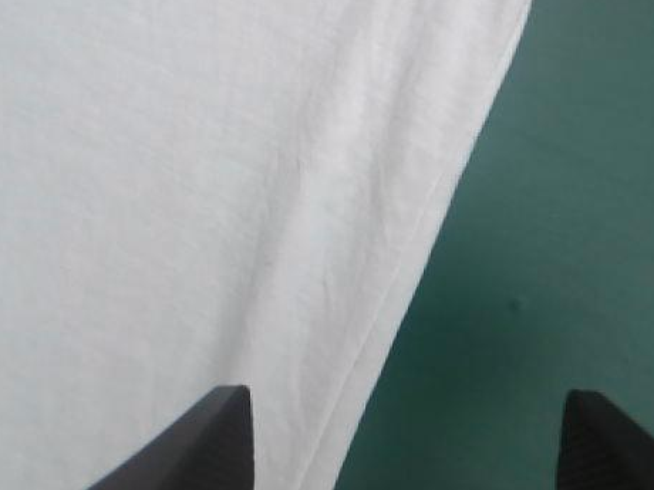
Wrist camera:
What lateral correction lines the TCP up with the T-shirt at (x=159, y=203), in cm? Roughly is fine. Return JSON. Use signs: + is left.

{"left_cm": 8}

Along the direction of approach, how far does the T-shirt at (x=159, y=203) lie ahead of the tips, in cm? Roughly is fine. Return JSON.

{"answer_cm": 11}

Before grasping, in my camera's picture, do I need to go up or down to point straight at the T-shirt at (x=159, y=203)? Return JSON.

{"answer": "up"}

